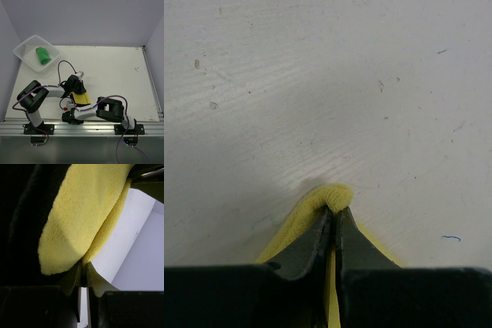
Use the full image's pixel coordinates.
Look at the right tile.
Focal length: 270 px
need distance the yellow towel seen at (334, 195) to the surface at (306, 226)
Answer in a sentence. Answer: The actual distance between the yellow towel seen at (334, 195) and the surface at (306, 226) is close to 2 cm.
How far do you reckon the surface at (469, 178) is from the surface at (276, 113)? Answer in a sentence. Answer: A string stretched from the surface at (469, 178) to the surface at (276, 113) would measure 17 cm.
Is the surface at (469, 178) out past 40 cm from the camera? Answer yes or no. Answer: No
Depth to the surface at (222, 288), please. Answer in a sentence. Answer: The camera sees the surface at (222, 288) at a depth of 3 cm.
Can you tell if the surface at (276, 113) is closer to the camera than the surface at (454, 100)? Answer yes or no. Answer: Yes
